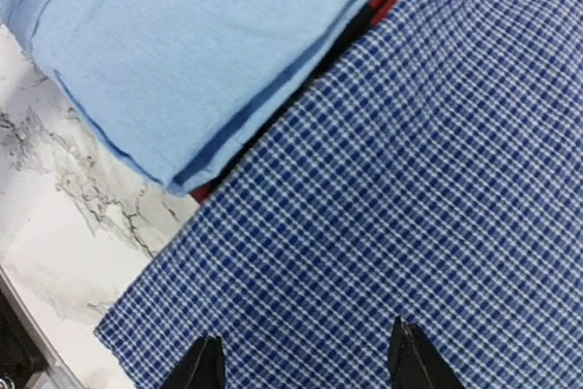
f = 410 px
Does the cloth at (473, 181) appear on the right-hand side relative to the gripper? Yes
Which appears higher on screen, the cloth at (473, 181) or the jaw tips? The cloth at (473, 181)
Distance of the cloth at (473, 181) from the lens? 17.5 cm
